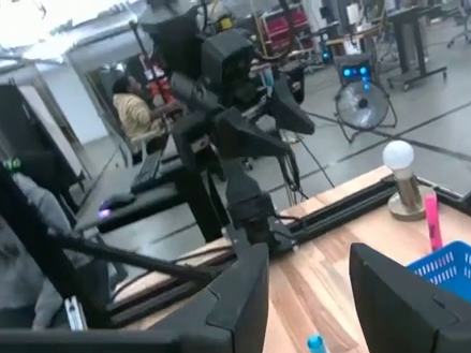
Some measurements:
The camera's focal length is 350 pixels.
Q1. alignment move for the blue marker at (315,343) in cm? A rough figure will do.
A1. 3 centimeters right, 22 centimeters down.

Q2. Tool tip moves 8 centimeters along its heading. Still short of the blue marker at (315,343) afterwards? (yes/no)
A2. Yes.

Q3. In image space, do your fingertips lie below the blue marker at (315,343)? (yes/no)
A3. No.

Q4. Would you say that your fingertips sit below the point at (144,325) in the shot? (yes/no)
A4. No.

